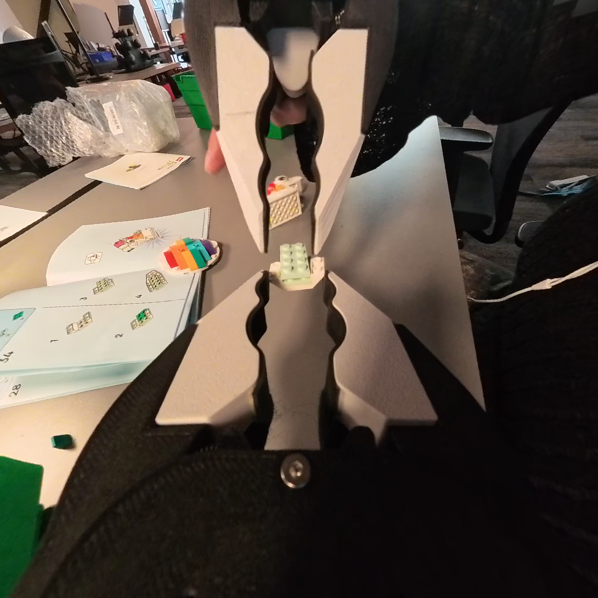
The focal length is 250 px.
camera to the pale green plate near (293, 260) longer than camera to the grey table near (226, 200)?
nope
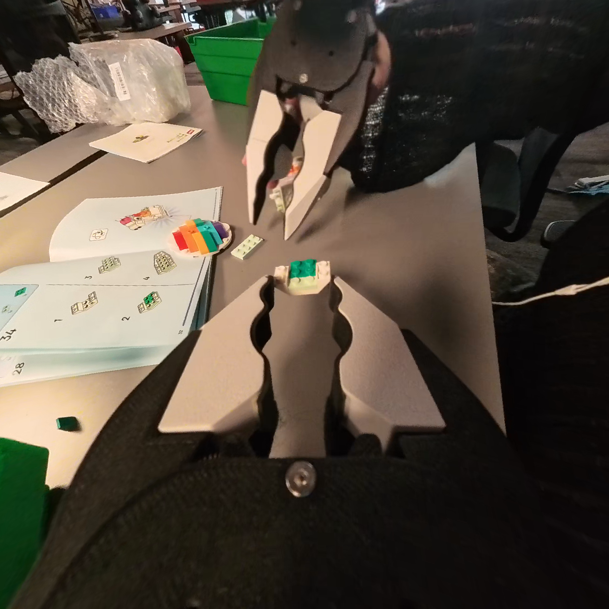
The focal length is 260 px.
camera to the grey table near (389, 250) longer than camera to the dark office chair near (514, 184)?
nope
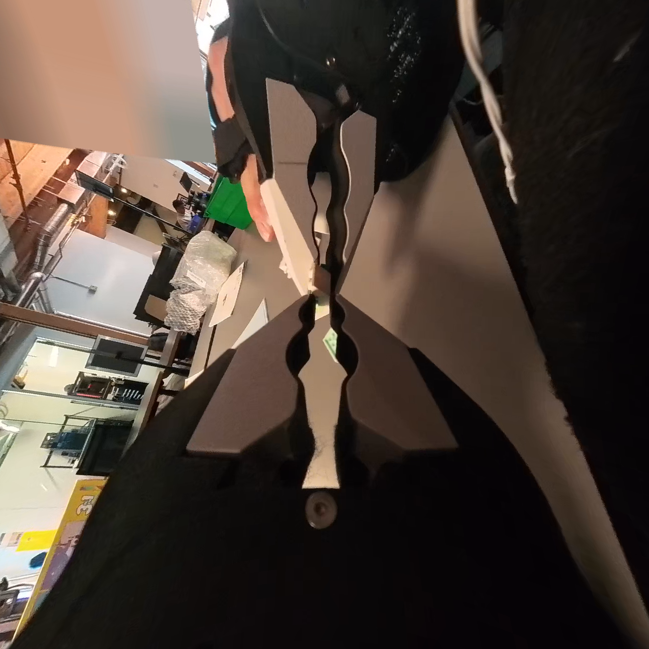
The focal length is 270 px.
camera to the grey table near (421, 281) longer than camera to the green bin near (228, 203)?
nope
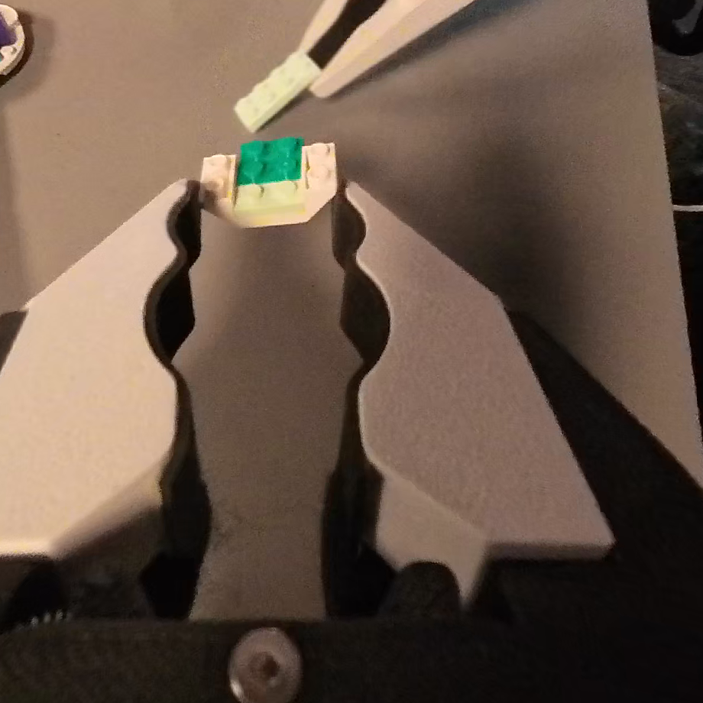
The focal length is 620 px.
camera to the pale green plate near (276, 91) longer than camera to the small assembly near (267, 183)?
yep
